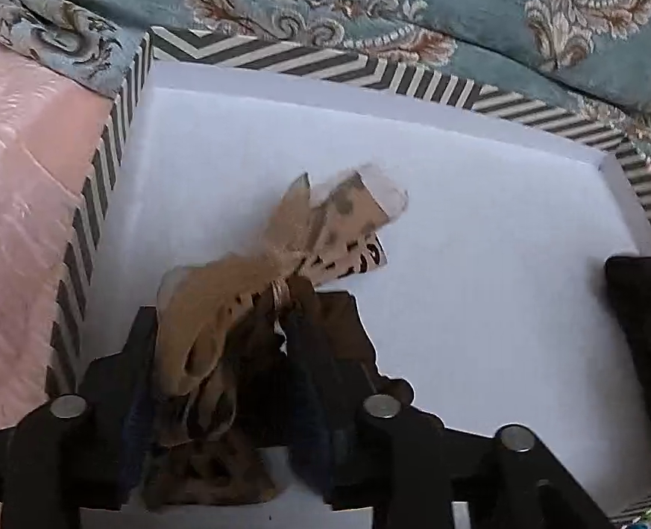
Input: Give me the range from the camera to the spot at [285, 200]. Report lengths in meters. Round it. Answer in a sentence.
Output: Along the camera's viewing axis, the spot at [285, 200] is 0.16 meters out.
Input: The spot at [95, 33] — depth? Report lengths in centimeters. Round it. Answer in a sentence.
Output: The distance between the lens and the spot at [95, 33] is 21 centimeters.
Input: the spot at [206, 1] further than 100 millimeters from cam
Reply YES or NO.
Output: YES
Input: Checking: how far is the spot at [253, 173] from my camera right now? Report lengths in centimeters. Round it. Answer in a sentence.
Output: In camera coordinates, the spot at [253, 173] has a depth of 20 centimeters.
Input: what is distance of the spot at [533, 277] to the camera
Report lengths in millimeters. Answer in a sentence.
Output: Along the camera's viewing axis, the spot at [533, 277] is 216 millimeters out.
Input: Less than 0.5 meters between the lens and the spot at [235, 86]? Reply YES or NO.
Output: YES
